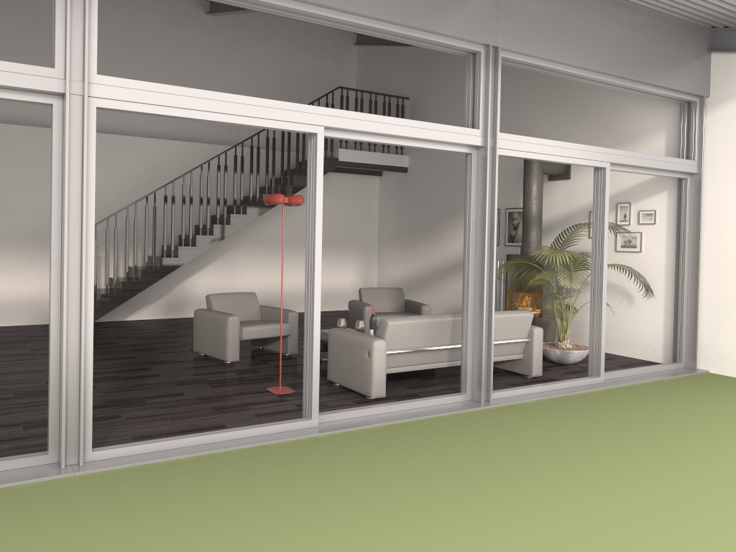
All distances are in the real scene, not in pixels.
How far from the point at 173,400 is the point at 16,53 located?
307 inches

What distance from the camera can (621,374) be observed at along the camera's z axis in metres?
6.64

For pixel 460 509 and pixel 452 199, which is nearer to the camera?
pixel 460 509

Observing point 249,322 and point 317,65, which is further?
point 317,65

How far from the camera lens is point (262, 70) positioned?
495 inches

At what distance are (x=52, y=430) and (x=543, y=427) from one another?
3.40m

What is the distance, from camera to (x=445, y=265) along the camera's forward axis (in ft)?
36.3

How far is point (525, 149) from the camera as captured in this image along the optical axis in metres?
5.71

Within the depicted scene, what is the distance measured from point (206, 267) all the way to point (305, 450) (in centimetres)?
733

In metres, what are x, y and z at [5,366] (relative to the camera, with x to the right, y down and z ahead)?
(-3.79, 1.20, 6.65)

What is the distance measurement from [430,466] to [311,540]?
120 centimetres

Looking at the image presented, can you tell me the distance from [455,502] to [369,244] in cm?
953

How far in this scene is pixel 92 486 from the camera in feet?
11.6

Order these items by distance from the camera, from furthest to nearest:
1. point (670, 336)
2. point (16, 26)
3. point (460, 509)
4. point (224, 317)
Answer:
point (16, 26)
point (670, 336)
point (224, 317)
point (460, 509)

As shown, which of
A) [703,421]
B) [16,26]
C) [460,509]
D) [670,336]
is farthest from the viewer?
[16,26]

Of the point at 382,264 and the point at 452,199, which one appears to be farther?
the point at 382,264

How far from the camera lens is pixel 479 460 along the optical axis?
409cm

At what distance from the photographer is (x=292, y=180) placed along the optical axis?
1083 centimetres

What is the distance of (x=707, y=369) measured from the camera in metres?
7.12

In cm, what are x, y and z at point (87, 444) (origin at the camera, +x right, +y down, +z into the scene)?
(-170, 117, 385)

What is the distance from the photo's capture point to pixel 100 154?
10.1 meters

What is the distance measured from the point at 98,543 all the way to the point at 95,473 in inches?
36.3

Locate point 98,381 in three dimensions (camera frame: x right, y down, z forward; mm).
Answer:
(-2567, 1236, 6058)
